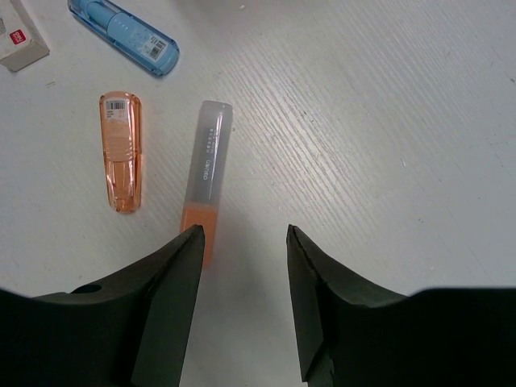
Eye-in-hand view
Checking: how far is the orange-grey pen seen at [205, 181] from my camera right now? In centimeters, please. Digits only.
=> 21.9
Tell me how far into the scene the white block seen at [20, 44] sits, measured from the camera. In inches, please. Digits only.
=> 8.5
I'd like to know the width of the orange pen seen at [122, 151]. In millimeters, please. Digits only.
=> 26
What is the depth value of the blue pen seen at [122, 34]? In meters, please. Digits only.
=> 0.218
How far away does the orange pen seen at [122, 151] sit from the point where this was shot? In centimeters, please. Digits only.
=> 22.1
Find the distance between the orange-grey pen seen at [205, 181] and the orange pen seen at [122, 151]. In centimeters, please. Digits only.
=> 6.3
